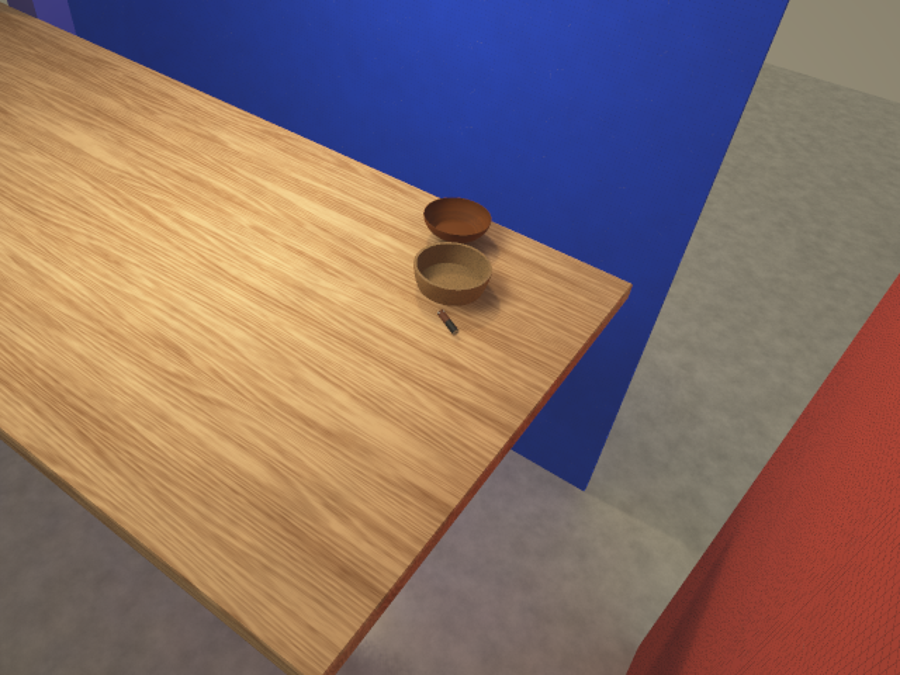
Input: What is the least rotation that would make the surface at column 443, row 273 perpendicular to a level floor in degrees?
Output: 90°
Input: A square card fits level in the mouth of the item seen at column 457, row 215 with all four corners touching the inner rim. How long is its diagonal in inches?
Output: 4 in
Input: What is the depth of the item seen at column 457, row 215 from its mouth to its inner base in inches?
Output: 1 in
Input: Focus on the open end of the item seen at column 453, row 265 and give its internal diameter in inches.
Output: 4 in
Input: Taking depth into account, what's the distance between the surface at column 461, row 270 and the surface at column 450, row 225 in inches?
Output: 4 in
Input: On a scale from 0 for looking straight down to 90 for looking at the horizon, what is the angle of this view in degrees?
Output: 47°
